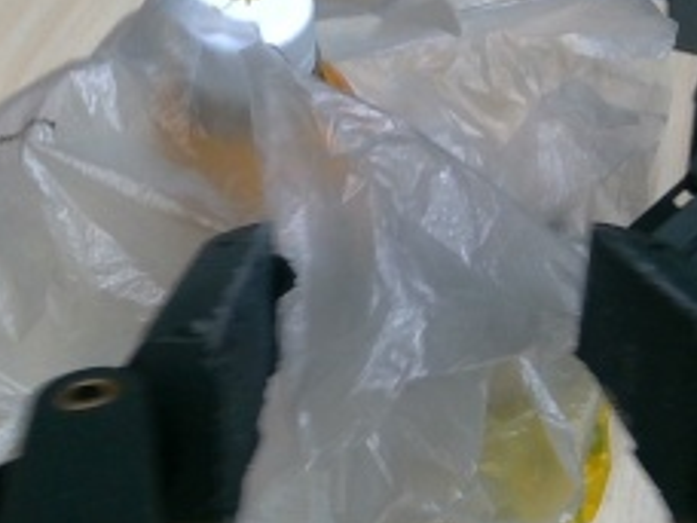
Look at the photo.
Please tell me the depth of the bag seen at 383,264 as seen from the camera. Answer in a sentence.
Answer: From the look of it, the bag seen at 383,264 is 12.9 cm from the camera.
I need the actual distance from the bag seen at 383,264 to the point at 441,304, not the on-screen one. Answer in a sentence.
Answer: The straight-line distance between the bag seen at 383,264 and the point at 441,304 is 1.6 cm.
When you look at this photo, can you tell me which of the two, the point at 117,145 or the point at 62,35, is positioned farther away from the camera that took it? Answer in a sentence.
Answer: Between the point at 117,145 and the point at 62,35, the greater distance from the camera belongs to the point at 62,35.
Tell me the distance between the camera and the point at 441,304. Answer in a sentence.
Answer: Seen from the camera, the point at 441,304 lies at a depth of 13.6 cm.
